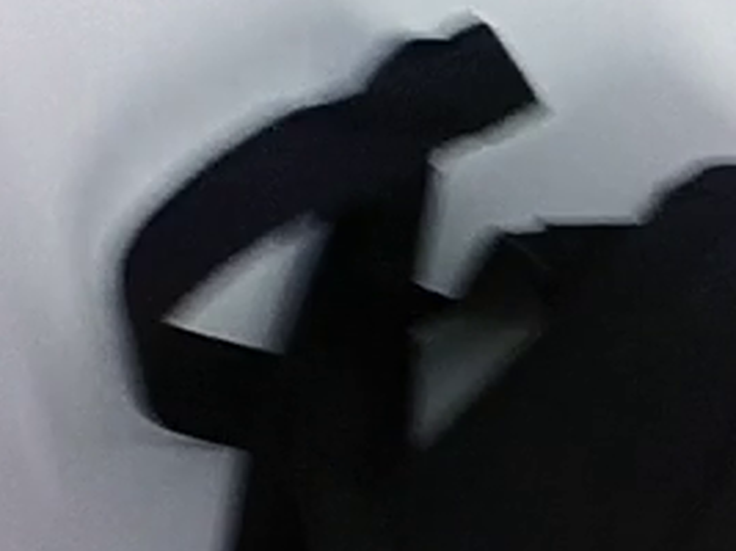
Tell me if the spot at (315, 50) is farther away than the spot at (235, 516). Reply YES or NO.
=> YES
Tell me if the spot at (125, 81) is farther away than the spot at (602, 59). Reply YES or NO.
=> NO
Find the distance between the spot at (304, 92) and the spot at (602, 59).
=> roughly 11.5 cm
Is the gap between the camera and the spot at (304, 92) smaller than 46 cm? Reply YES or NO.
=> YES
